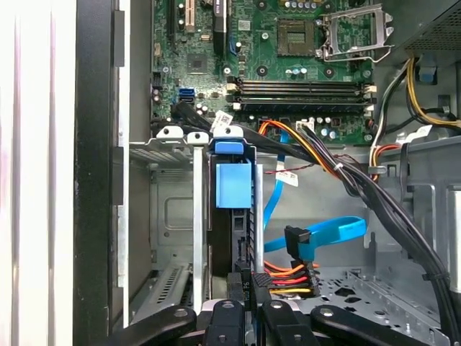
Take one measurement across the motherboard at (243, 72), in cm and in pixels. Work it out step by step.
Real size ~ 24.2 cm
Edge pixels: (152, 72), (372, 72)
Size in pixels = 372 - 152 = 220 px
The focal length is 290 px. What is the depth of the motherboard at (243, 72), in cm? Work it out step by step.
Depth = focal length * real size / size in pixels = 290 * 24.2 / 220 = 31.9 cm
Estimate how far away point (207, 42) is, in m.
0.31
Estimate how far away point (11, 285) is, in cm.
14.1
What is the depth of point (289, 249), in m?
0.20
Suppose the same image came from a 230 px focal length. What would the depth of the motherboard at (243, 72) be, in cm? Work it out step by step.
Depth = focal length * real size / size in pixels = 230 * 24.2 / 220 = 25.3 cm
